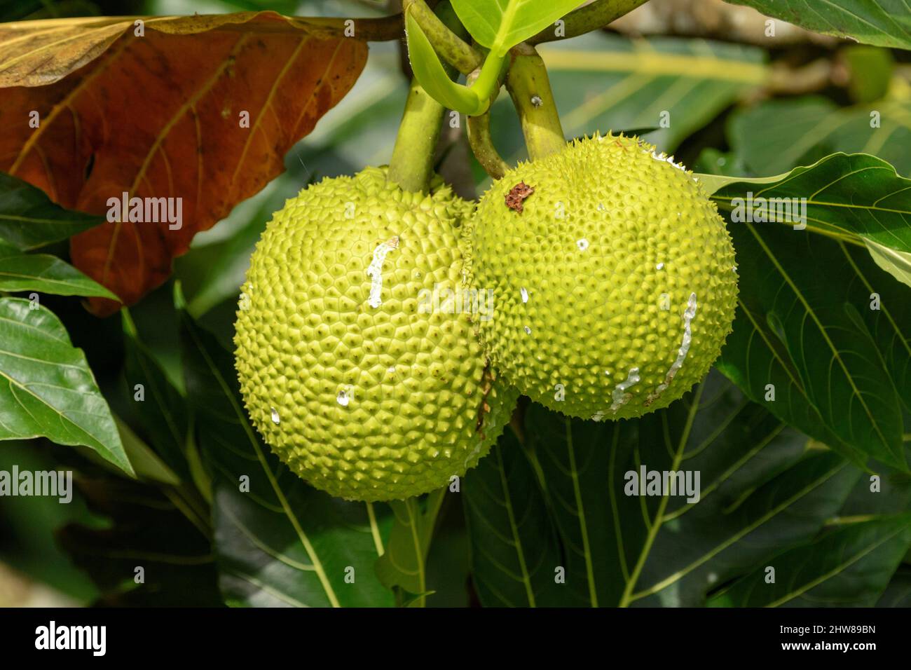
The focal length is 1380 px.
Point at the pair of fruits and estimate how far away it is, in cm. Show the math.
Position in the image: (476, 311)
Opposite edges: (239, 376), (727, 242)
Apparent span = sqrt((727 - 239)**2 + (376 - 242)**2) = 506 px
Physical span ~ 24.7 cm
Depth = focal length * physical span / apparent span = 1380 * 24.7 / 506 = 67.4 cm
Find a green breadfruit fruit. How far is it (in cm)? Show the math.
Position in the image: (368, 340)
Opposite edges: (336, 179), (395, 496)
Apparent span = sqrt((395 - 336)**2 + (496 - 179)**2) = 322 px
Physical span ~ 16.0 cm
Depth = focal length * physical span / apparent span = 1380 * 16.0 / 322 = 68.6 cm
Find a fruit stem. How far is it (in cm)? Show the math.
Position in the image: (534, 102)
Opposite edges: (519, 45), (547, 155)
Apparent span = sqrt((547 - 519)**2 + (155 - 45)**2) = 114 px
Physical span ~ 5.8 cm
Depth = focal length * physical span / apparent span = 1380 * 5.8 / 114 = 70.2 cm
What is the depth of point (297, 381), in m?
0.684
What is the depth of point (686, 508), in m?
0.913
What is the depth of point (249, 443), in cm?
85.7
